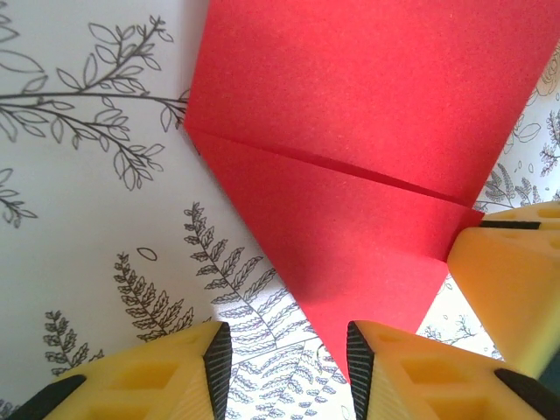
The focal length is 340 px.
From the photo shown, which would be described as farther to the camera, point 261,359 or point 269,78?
point 261,359

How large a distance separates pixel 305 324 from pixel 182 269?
0.05 meters

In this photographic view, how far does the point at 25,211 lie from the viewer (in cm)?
6.5

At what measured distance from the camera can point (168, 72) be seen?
0.238 feet

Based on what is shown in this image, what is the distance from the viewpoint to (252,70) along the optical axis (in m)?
0.08

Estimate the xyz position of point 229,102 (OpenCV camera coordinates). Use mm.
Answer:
(-12, -24, 77)

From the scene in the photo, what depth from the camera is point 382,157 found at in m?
0.09

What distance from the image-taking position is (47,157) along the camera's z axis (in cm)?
6.5

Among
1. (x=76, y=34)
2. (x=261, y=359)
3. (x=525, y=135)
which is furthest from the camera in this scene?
(x=525, y=135)

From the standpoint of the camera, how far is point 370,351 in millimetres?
71

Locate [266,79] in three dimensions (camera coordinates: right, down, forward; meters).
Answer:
(-0.004, -0.030, 0.078)

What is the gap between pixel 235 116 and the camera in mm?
79

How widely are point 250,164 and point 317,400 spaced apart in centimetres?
9.7

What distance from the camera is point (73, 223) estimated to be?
0.231 feet

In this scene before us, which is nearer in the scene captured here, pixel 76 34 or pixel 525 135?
pixel 76 34

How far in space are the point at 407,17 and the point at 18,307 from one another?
109 mm
